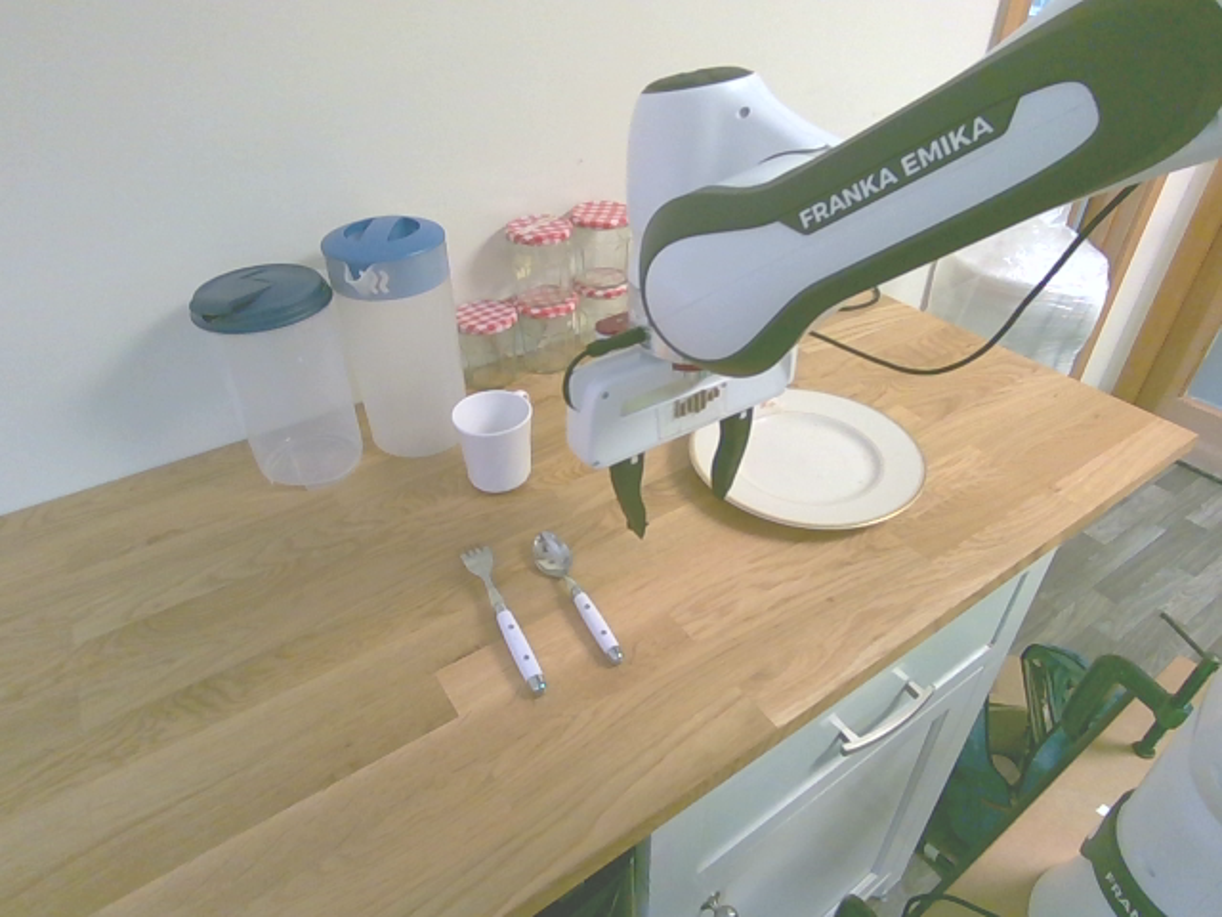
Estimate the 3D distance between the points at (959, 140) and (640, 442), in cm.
31.5
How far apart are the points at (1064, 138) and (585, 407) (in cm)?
31.8
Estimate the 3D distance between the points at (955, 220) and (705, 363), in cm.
13.8
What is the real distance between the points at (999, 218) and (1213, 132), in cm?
7.0
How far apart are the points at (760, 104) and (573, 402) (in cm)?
22.1
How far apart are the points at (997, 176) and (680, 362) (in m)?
0.257
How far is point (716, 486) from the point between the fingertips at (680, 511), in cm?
4.1
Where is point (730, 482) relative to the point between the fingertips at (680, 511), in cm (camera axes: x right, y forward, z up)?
4.3, -0.2, 2.5
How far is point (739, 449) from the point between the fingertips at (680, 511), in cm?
7.5
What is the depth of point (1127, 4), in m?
0.249
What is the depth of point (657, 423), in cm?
56.0
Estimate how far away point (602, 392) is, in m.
0.516
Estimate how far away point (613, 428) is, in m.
0.540
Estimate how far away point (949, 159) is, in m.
0.292
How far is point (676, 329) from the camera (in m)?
0.387
